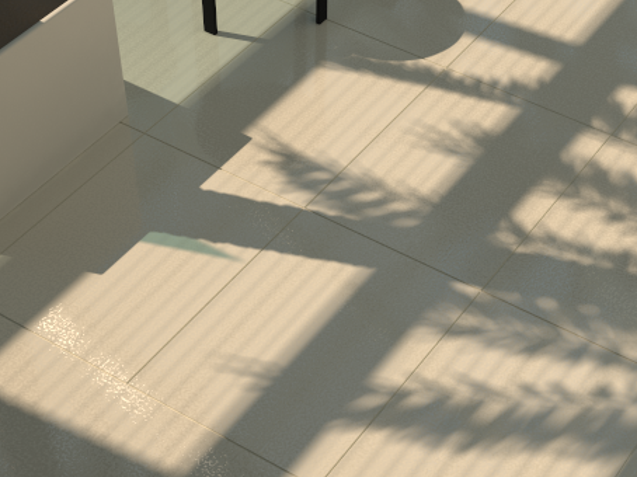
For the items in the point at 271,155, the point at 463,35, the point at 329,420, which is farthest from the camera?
the point at 463,35

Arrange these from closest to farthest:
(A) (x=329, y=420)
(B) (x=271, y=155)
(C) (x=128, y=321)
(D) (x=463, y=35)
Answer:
(A) (x=329, y=420)
(C) (x=128, y=321)
(B) (x=271, y=155)
(D) (x=463, y=35)

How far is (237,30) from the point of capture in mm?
5972

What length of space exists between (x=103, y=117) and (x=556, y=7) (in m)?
2.25

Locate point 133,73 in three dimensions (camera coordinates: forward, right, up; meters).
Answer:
(5.72, -0.82, 0.71)

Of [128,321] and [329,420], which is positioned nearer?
[329,420]

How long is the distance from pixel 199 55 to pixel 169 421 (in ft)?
6.97

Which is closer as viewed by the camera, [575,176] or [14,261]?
[14,261]

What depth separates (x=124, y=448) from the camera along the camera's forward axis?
417 centimetres

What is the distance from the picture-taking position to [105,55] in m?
5.22

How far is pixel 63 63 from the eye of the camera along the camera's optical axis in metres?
5.01

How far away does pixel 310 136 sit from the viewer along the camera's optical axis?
5.42 meters

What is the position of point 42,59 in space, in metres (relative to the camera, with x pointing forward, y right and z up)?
(4.89, -1.04, 0.65)

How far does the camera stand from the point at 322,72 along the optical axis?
5748mm

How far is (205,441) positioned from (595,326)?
154 cm

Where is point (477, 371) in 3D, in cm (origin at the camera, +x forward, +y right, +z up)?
(445, 58, -48)

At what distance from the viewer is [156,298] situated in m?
4.70

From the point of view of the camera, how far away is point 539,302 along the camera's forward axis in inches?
186

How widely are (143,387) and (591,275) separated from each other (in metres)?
1.79

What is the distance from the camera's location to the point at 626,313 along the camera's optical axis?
4672 millimetres

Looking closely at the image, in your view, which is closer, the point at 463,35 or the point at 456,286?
the point at 456,286

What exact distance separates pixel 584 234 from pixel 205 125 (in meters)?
1.68

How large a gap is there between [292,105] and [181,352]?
150 cm
